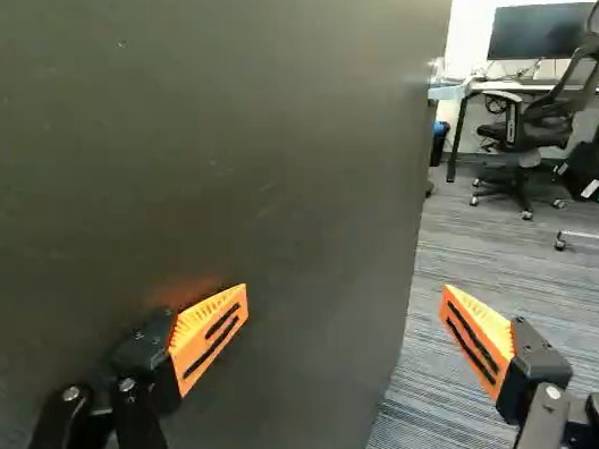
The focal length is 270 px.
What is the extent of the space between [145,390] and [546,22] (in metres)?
2.99

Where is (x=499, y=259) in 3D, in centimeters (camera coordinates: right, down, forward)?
(116.1, 19.9, 142.9)

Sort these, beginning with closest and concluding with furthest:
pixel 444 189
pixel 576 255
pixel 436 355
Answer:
pixel 436 355
pixel 576 255
pixel 444 189

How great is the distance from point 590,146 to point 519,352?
307.1cm

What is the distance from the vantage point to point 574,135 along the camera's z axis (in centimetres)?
210.6

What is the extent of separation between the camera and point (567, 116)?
146.0 centimetres

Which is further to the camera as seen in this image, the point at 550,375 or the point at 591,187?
the point at 591,187

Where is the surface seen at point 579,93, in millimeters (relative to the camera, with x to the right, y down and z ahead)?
(1611, -764, 1363)

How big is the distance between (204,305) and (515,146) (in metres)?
2.16

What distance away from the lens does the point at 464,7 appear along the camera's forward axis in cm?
219.0

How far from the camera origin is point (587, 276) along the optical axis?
1.23 metres

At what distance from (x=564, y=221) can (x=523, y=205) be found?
0.885 ft

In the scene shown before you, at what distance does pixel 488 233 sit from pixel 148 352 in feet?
6.60

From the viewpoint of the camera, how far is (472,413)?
835 mm

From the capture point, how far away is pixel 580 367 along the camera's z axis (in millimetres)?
874

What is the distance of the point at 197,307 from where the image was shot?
15.9cm

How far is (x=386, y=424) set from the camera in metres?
0.86

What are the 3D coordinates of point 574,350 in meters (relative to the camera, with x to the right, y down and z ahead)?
(1.111, 0.513, 0.932)

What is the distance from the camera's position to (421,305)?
1246mm

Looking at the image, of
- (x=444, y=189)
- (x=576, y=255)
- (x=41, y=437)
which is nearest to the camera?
(x=41, y=437)

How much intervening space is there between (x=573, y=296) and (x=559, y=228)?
0.68 m

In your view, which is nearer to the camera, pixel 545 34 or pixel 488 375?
pixel 488 375

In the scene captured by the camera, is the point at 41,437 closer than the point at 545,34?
Yes
